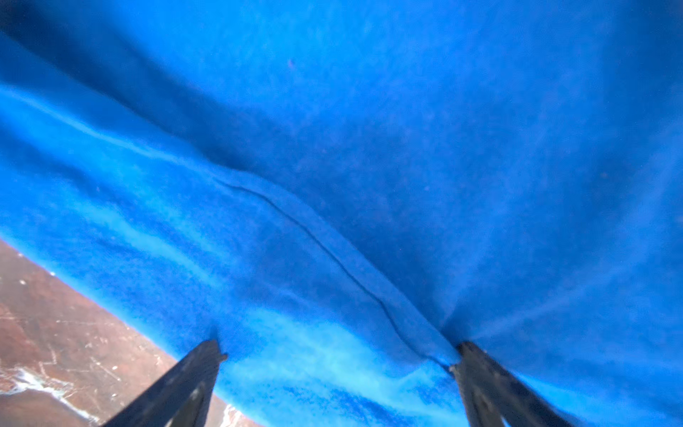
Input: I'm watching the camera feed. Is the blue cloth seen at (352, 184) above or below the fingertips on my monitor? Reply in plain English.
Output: The blue cloth seen at (352, 184) appears above the fingertips in the picture.
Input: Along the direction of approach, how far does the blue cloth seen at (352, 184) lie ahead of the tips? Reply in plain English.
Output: The approach-axis offset between the TCP and the blue cloth seen at (352, 184) is 0.012 m.
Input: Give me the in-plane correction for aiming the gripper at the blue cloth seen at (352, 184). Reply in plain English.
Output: To center the blue cloth seen at (352, 184) on the tool axis, the gripper moves 0.007 m to the right and 0.061 m up.
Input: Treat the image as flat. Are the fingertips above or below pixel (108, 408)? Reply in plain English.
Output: The fingertips appear above pixel (108, 408) in the image.
